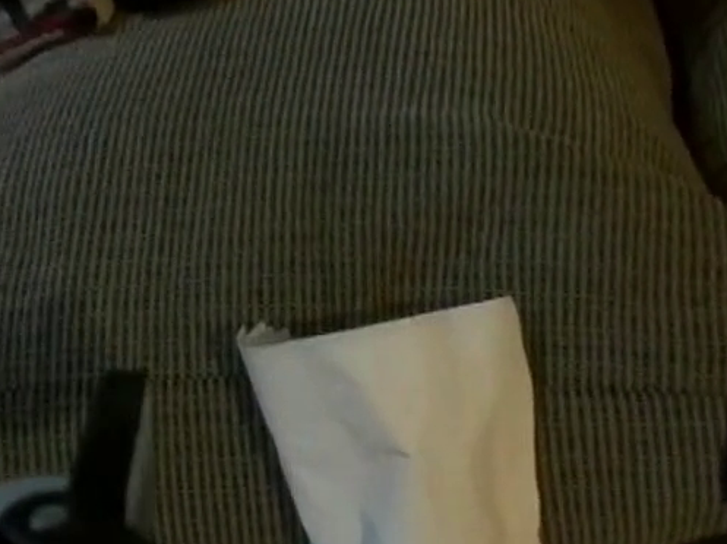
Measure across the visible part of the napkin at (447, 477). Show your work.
Actual size ≈ 10.8 cm
Edges: (291, 497), (535, 467)
Size in pixels = √((535 - 291)² + (497 - 467)²) = 246 px
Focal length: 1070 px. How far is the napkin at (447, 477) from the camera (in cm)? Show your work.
Distance from the camera = focal length × actual size / size in pixels = 1070 × 10.8 / 246 = 47.0 cm
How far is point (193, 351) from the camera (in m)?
0.489
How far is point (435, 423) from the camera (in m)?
0.437
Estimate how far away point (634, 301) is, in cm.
46.7
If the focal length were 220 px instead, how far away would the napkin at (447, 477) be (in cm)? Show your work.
Distance from the camera = focal length × actual size / size in pixels = 220 × 10.8 / 246 = 9.7 cm
